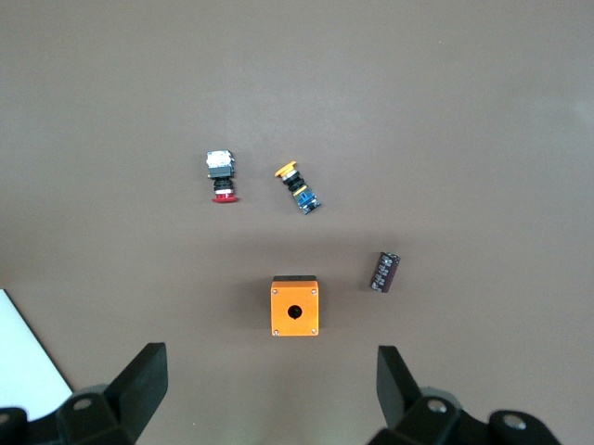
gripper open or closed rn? open, fingers wide apart
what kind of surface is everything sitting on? plain, smooth grey surface
does the orange box at (295,307) fall within 20 cm of gripper tips Nope.
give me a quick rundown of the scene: An orange box with a dark round hole in its face sits near the middle, with a small dark cylinder to its right. Above it are two small switch-like parts, one with a red end and one with a yellow end. Black gripper fingers show at the bottom corners, and there's a bright white panel at the left edge.
